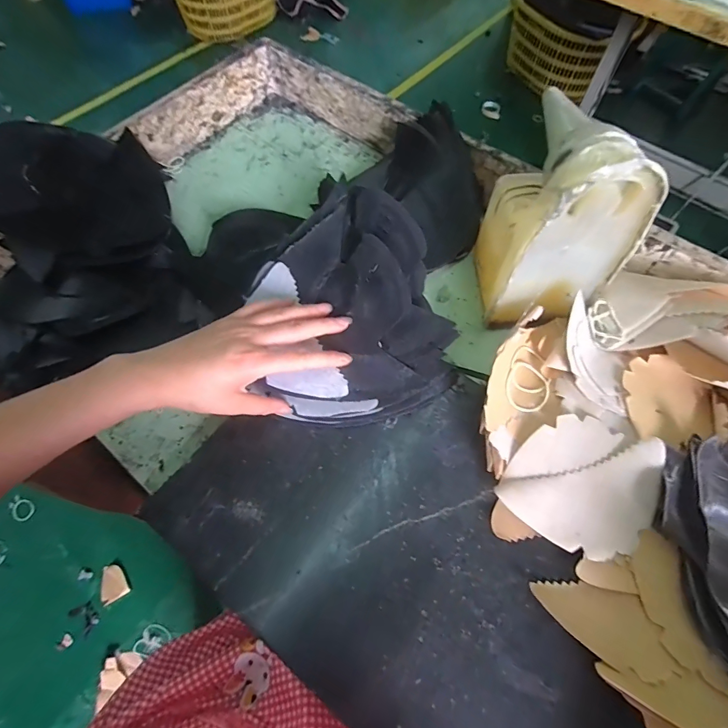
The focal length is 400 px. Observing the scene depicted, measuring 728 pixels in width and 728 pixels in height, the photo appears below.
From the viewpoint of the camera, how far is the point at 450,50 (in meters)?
2.124

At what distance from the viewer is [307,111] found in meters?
0.632

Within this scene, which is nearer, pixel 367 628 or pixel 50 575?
pixel 367 628

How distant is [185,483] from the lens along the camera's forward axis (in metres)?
0.367

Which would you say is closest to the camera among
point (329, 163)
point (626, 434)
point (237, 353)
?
point (237, 353)

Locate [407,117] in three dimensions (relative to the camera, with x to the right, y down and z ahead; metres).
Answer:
(0.058, -0.322, 0.519)

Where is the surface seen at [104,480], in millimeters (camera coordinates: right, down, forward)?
(-267, 120, 407)

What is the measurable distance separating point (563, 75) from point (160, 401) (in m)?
2.198

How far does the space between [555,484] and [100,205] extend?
1.855 feet

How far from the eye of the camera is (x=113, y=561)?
1.014 m

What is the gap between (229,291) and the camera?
0.462 metres

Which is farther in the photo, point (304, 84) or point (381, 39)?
point (381, 39)

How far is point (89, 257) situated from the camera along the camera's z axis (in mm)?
433

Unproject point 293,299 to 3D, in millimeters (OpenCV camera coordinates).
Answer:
(-70, -64, 397)

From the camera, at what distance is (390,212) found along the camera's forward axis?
0.356 meters

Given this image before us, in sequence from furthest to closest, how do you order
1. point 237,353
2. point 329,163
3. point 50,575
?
point 50,575, point 329,163, point 237,353

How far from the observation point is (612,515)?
0.334 m

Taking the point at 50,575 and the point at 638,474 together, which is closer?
the point at 638,474

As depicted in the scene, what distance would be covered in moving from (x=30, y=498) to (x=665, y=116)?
8.885 ft

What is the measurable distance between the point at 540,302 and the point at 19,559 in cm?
136.4

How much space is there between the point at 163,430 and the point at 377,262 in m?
0.277

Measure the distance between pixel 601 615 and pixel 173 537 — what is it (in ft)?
1.175

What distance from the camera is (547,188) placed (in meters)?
0.334
